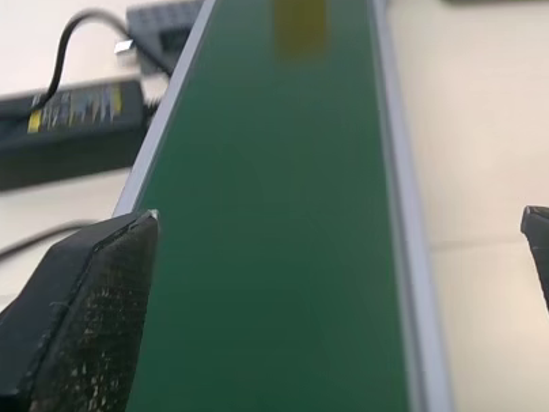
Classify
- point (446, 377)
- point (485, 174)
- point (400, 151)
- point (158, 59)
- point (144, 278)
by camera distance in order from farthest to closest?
point (158, 59) > point (485, 174) > point (400, 151) > point (446, 377) > point (144, 278)

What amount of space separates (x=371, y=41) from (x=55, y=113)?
181 millimetres

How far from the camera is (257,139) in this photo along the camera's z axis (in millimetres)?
195

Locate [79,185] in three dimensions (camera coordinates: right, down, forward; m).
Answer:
(-0.111, -0.012, 0.312)

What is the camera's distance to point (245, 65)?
9.28 inches

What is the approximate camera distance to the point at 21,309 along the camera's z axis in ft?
0.218

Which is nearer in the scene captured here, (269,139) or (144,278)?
(144,278)

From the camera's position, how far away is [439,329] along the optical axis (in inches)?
5.22

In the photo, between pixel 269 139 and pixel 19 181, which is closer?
pixel 269 139

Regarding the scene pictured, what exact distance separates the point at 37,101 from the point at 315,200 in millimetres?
215

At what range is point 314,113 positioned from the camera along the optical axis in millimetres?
206

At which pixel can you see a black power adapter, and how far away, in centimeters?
[61,127], 29.9 centimeters

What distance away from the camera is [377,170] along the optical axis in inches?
7.01

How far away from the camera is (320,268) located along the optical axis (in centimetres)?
14.8

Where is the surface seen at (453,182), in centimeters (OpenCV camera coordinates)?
(10.0, -1.3, 29.5)

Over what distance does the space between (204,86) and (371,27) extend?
0.309 ft

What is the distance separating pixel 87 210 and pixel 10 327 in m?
0.245

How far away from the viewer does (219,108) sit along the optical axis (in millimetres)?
210
